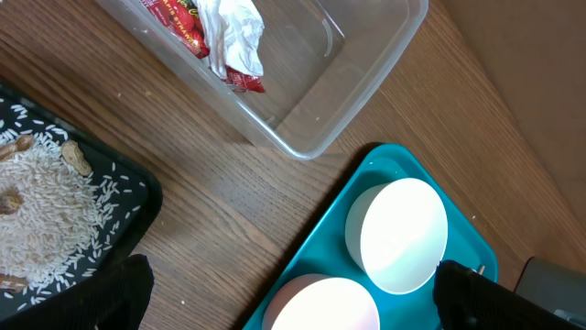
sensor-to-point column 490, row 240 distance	0.447m
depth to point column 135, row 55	0.240m
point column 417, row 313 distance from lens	0.383m
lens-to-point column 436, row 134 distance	0.391m
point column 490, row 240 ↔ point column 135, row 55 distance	0.516m
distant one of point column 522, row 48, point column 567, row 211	point column 567, row 211
